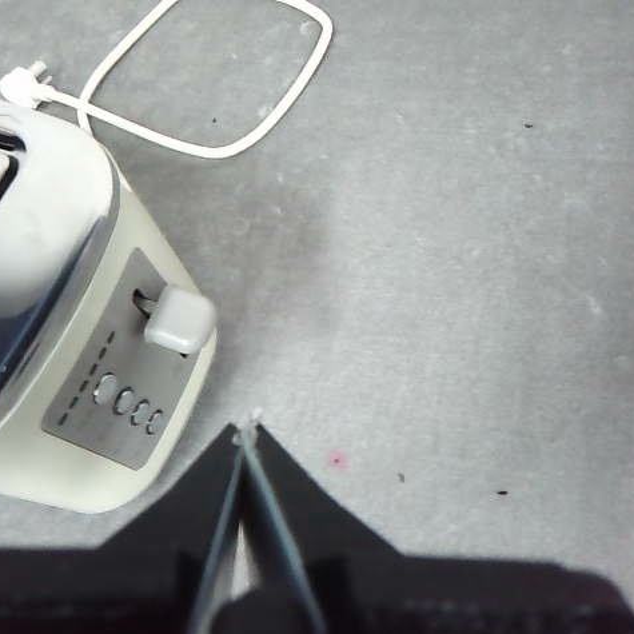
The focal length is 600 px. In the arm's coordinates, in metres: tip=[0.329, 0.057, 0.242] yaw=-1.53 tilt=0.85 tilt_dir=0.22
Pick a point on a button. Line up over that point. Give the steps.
Button: pixel (179, 321)
Spot straight below the gripper: (332, 546)
Error right in the image: about -0.052 m
Error up in the image: about 0.079 m
Image right, in the arm's axes = (cos(yaw), sin(yaw)) = (cos(-1.53), sin(-1.53)) = (0.041, -0.999)
Image up, in the arm's axes = (-sin(yaw), cos(yaw)) = (0.999, 0.041)
Move = error right * image right + error up * image up = -0.052 * (0.041, -0.999) + 0.079 * (0.999, 0.041) = (0.077, 0.055) m
Target = tip + move = (0.329, 0.057) + (0.077, 0.055) = (0.406, 0.112) m
Distance to move = sqrt(0.077^2 + 0.055^2) = 0.095 m
Lined up before moving (within 0.02 m)? 0.095 >= 0.02, so no
